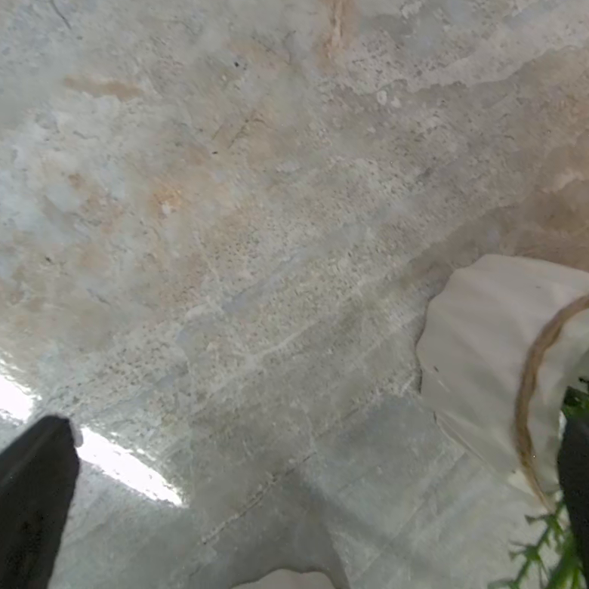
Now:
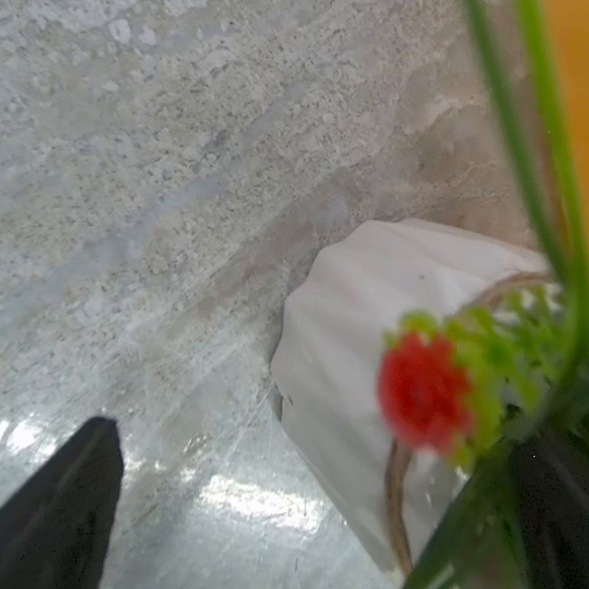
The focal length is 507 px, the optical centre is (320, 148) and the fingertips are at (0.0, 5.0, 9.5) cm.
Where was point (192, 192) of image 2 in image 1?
[406, 204]
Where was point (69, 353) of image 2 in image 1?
[325, 290]
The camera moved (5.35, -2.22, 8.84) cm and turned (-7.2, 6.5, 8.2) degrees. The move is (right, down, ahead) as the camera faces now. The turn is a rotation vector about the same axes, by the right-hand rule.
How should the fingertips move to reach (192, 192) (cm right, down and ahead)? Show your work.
Match in image 1: (406, 204)
Lens distortion: small
Corrected for the turn = (406, 204) rotated by (7.2, -6.5, -8.2) degrees = (350, 131)
Parallax in x = 350 - 192 = 158 px
Pixels from centre = 350 - 320 = 30 px
Depth = (focal length * move right - pixels from centre * move ahead) / parallax = (507 * 5.35 - 30 * 8.84) / 158 = (2712.45 - 265.2) / 158 = 2447.25 / 158 = 15.5 cm
Right of the camera = (x - centre x) * depth / focal length = (192 - 320) * 15.5 / 507 = -3.9 cm
Down from the camera = (y - centre y) * depth / focal length = (192 - 148) * 15.5 / 507 = 1.3 cm
From the fingertips = (right, down, depth) - fingertips = (-3.9, 1.3, 15.5) - (0.0, 5.0, 9.5) = (-3.9, -3.7, 6.0) cm
Is that point where the fingertips would close? no
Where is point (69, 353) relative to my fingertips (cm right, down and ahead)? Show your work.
Match in image 1: (325, 290)
Lens distortion: small
Corrected for the turn = (325, 290) rotated by (7.2, -6.5, -8.2) degrees = (283, 226)
Parallax in x = 283 - 69 = 214 px
Pixels from centre = 283 - 320 = -37 px
Depth = (focal length * move right - pixels from centre * move ahead) / parallax = (507 * 5.35 - (-37) * 8.84) / 214 = (2712.45 - (-327.08)) / 214 = 3039.53 / 214 = 14.2 cm
Right of the camera: about -7.0 cm
Down from the camera: about 5.4 cm
From the fingertips = (right, down, depth) - fingertips = (-7.0, 5.4, 14.2) - (0.0, 5.0, 9.5) = (-7.0, 0.4, 4.7) cm
Is that point where the fingertips would close? no
